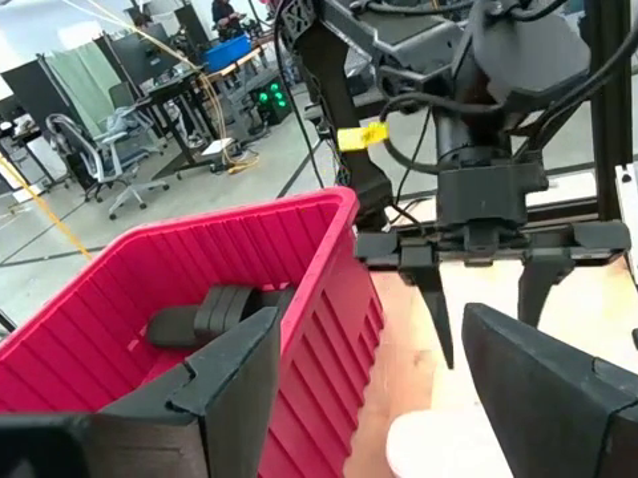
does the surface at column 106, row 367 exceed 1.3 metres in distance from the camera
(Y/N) N
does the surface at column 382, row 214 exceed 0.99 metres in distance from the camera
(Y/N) N
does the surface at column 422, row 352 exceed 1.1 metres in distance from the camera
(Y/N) N
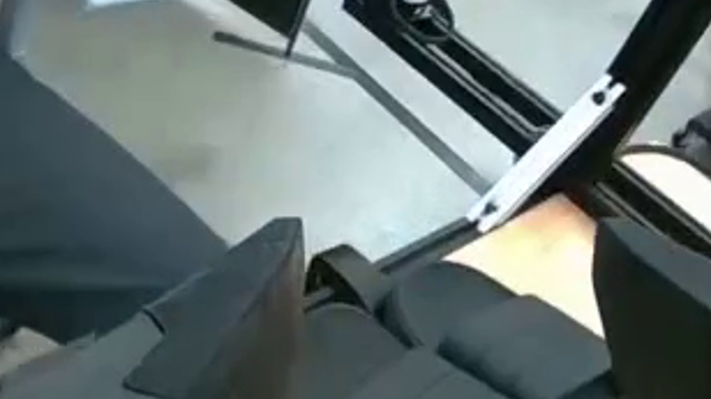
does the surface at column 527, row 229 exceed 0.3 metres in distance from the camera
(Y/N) Y
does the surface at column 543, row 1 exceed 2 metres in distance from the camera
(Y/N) Y
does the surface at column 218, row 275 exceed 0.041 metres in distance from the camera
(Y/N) Y
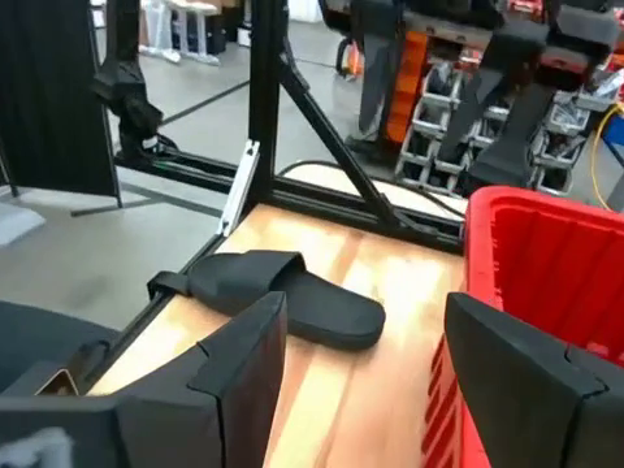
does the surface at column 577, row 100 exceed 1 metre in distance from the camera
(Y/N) Y
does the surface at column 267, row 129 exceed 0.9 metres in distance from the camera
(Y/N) N
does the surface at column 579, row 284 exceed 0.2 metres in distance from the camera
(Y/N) Y
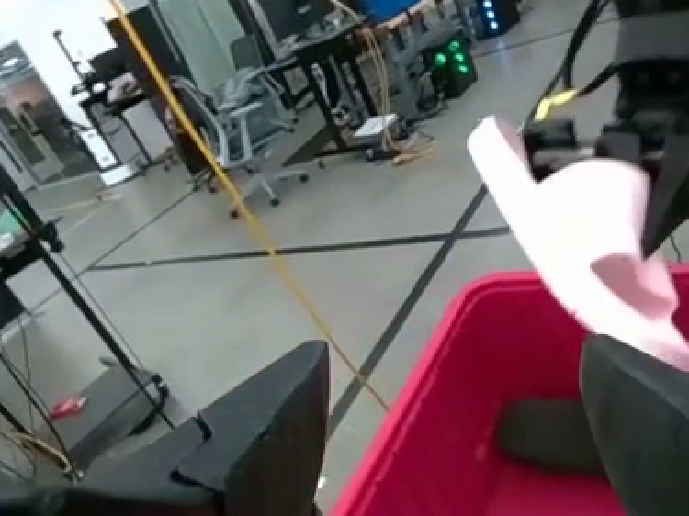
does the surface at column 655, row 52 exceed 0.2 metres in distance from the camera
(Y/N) Y
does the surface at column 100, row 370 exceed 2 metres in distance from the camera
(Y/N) Y
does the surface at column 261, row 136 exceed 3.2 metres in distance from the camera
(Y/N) Y
